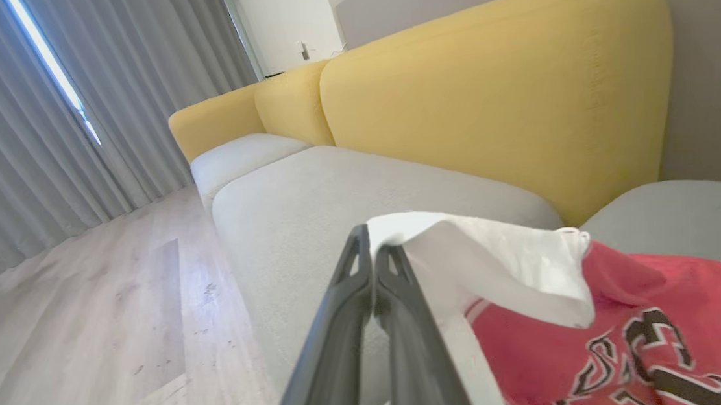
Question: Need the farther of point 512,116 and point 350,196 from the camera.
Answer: point 350,196

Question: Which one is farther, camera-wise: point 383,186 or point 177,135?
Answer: point 177,135

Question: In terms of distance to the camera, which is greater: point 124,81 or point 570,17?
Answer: point 124,81

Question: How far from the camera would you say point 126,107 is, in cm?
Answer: ~279cm

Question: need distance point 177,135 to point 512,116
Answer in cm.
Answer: ~237cm

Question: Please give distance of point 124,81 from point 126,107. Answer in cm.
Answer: ~22cm

